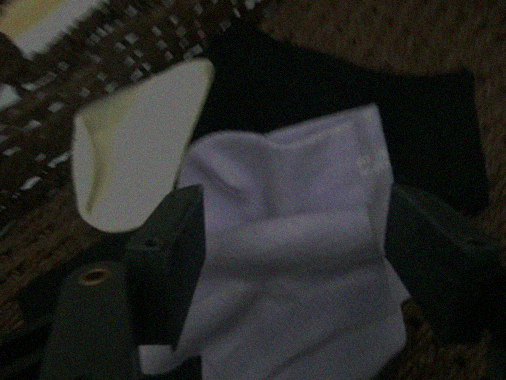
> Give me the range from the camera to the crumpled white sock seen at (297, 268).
11.6 cm
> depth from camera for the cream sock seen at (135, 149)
17.3 cm
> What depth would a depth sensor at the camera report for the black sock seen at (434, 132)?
16.3 cm
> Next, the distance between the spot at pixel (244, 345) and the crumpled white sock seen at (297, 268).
3.8 cm
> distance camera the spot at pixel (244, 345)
12.8 cm
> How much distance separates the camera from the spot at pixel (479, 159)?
15.6 cm
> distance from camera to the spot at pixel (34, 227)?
18.5 cm
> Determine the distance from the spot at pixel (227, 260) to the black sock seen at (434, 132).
12.1 cm
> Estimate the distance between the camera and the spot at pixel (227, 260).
11.1 cm
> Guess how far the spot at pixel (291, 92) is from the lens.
14.4 cm
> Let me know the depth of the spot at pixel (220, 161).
13.2 cm
